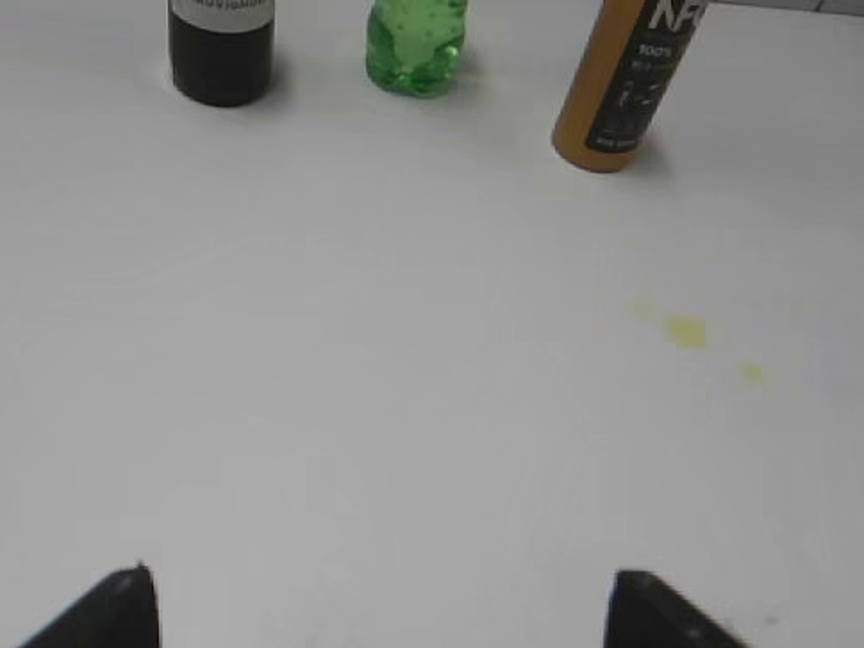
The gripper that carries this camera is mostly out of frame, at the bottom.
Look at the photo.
| the green soda bottle at (416, 36) forward offset from the jaw tips along the approach axis | 43.5 cm |
| the green soda bottle at (416, 36) horizontal side vs hand | Right |
| fingertip approach offset of the wine bottle at (222, 40) | 40.6 cm |
| L/R of the wine bottle at (222, 40) w.r.t. gripper | Left |
| gripper-frame vertical shift to the wine bottle at (222, 40) | Up by 8.9 cm |
